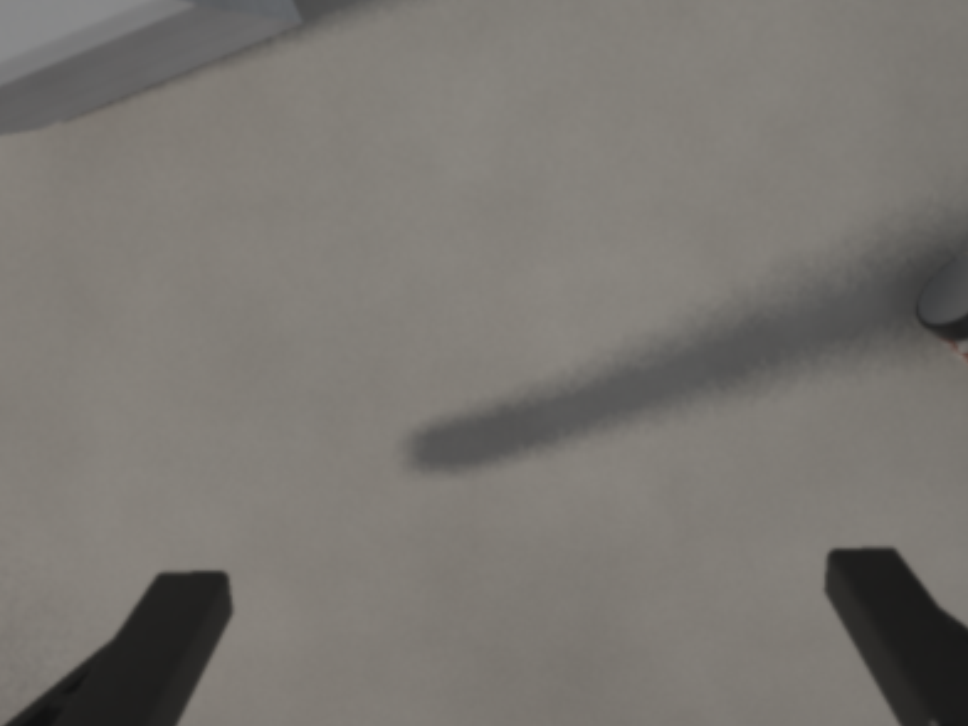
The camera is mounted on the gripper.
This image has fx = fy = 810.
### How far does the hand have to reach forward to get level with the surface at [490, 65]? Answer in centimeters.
2.1

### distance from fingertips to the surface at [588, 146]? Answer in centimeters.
6.0

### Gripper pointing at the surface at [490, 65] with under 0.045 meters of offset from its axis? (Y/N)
N

